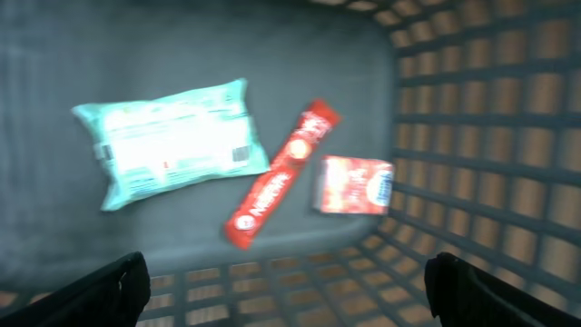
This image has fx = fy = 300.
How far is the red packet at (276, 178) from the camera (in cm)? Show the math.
Physical size: about 15.6 cm
Opposite edges: (231, 241), (328, 106)
Size in pixels = sqrt((328 - 231)^2 + (241 - 106)^2) = 166 px
Distance from the camera = focal length * physical size / size in pixels = 300 * 15.6 / 166 = 28.2 cm
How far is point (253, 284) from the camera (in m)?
0.235
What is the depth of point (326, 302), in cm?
22.3
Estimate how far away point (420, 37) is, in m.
0.266
